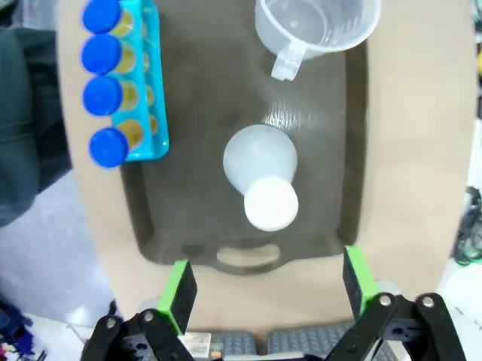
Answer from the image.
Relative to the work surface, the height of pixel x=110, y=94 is 117 mm.
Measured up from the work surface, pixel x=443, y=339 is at 275 mm.
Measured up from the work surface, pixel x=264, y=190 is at 141 mm.
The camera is 317 mm above the work surface.
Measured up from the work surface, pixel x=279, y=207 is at 144 mm.
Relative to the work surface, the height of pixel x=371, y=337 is 266 mm.
